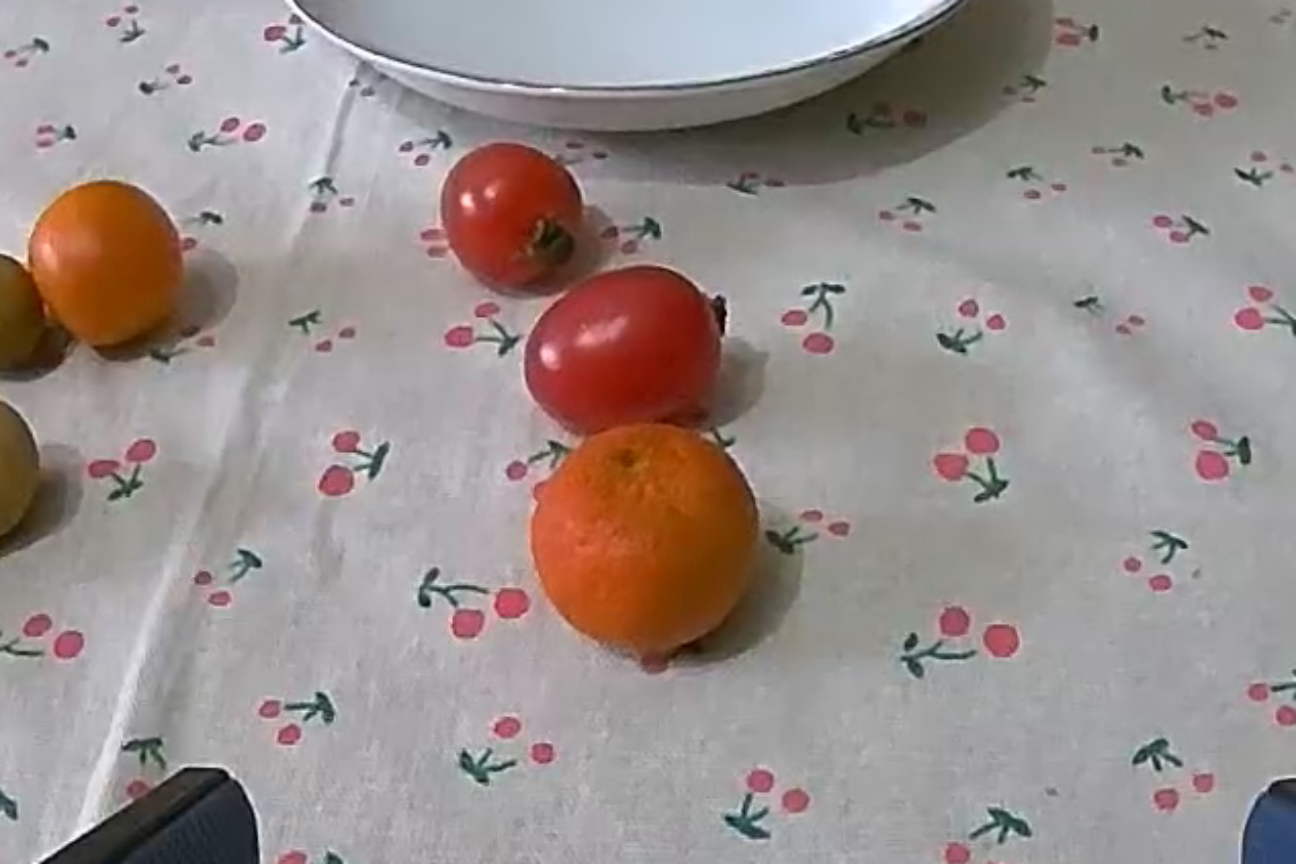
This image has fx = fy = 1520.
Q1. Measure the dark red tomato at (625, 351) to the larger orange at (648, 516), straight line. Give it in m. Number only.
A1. 0.043

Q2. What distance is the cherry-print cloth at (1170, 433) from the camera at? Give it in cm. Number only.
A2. 27.5

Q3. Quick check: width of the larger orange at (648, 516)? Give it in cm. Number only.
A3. 3.5

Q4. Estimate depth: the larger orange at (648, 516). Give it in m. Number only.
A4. 0.227

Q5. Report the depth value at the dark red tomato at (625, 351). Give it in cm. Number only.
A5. 26.0

